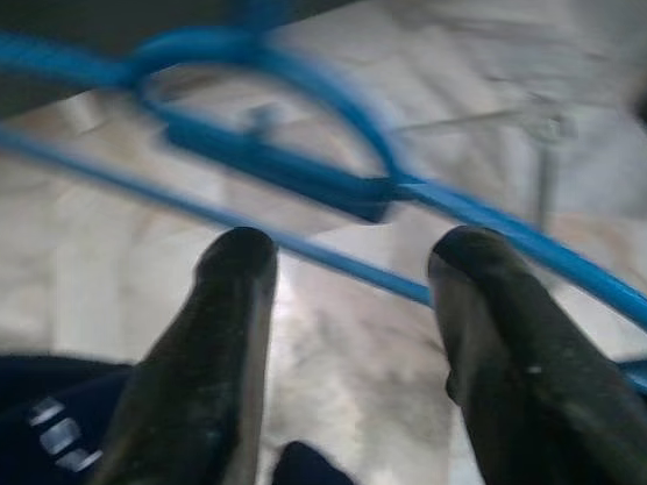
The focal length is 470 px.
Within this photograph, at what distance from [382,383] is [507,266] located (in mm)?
738

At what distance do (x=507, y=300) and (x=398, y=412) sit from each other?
0.75 metres

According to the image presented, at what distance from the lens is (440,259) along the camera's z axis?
9.7 cm

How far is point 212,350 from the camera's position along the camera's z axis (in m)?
0.06

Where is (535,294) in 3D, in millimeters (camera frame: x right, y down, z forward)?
(34, 8, 75)

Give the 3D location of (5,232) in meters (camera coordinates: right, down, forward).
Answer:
(-0.554, -0.018, 0.799)

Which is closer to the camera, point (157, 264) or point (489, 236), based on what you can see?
point (489, 236)

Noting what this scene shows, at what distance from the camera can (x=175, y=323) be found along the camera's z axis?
69 mm

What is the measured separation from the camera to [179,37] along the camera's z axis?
125mm

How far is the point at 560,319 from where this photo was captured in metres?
0.07

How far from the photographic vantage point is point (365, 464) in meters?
0.73

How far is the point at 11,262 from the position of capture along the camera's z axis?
0.79 m

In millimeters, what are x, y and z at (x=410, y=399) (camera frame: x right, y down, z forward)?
(143, 259, 775)

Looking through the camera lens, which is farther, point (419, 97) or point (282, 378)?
point (419, 97)

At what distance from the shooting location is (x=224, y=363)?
6.1 centimetres

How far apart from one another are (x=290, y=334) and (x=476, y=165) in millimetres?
494

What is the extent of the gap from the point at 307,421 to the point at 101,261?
17.41 inches

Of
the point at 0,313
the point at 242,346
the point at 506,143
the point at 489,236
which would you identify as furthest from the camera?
the point at 506,143

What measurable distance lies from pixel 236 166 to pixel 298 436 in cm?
67.6

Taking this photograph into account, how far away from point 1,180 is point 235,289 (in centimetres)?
94.3

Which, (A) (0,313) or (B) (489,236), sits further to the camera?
(A) (0,313)

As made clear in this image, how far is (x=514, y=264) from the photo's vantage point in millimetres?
83

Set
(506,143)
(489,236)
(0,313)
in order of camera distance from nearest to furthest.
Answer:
(489,236) → (0,313) → (506,143)
